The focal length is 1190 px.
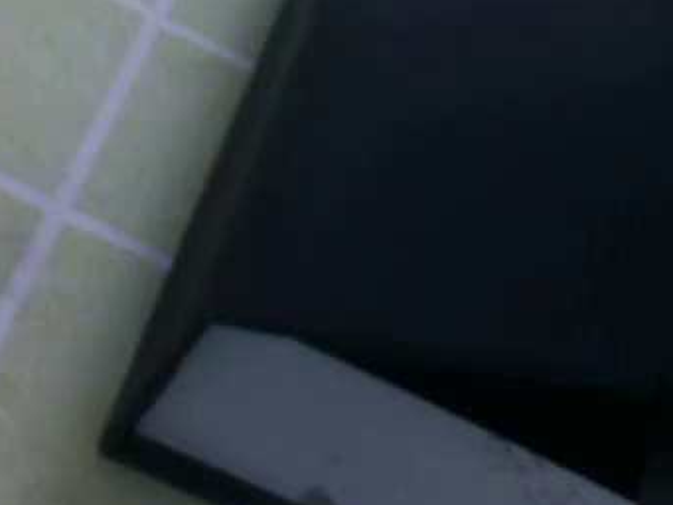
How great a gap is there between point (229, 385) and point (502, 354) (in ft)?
0.102

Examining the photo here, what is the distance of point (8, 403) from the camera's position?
154 mm

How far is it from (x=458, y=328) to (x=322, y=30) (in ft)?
0.153

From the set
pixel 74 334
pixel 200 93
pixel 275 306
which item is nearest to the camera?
pixel 275 306

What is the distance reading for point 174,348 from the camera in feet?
0.419

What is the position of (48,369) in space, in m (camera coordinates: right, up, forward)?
(-0.039, -0.016, 0.159)

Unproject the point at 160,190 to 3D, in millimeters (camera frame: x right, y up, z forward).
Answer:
(-28, 10, 185)

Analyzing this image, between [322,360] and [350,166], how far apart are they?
0.023 m

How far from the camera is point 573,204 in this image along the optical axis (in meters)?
0.128

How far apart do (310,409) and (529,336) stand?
0.027 meters

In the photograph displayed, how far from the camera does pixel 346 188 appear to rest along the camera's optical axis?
0.430ft

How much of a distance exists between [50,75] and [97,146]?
1.5 centimetres

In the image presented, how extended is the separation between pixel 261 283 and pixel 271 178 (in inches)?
0.56

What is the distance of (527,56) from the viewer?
142mm

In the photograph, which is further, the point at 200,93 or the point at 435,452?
the point at 200,93

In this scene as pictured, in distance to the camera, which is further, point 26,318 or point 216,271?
point 26,318

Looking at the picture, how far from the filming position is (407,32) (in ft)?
0.480

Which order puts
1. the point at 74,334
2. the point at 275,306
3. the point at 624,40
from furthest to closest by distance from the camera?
the point at 74,334 > the point at 624,40 > the point at 275,306

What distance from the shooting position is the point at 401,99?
0.139m

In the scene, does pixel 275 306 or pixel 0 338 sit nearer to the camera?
pixel 275 306

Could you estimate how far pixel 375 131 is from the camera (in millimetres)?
136

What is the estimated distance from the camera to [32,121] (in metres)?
0.182

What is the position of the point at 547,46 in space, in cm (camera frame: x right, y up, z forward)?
(2.5, 2.5, 14.3)
